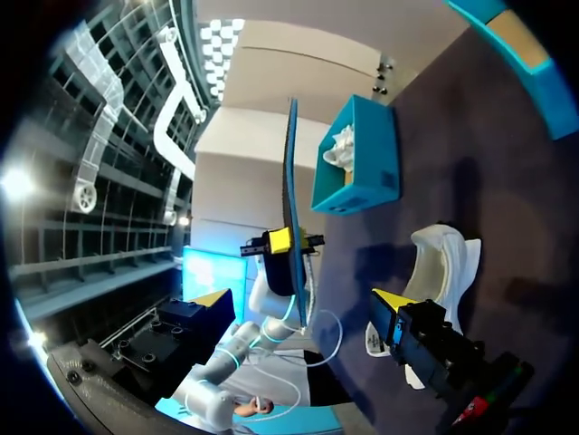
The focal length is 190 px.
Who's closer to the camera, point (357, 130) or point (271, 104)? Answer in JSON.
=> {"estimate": "point (357, 130)"}
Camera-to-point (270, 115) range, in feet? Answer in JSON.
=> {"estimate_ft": 6.4}
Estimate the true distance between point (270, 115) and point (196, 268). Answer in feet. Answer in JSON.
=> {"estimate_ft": 6.0}
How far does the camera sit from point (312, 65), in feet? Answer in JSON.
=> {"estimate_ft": 5.4}
